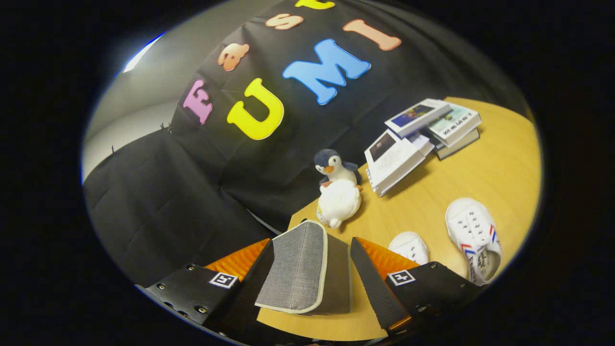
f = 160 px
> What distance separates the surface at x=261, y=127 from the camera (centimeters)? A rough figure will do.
78 cm.
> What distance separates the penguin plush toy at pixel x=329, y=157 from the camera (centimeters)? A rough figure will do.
56 cm.
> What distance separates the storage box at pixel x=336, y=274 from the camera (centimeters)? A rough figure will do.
29 cm.
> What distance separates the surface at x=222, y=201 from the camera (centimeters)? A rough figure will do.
94 cm.
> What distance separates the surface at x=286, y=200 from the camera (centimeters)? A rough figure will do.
102 cm.
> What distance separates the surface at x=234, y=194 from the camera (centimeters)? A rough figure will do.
103 cm.
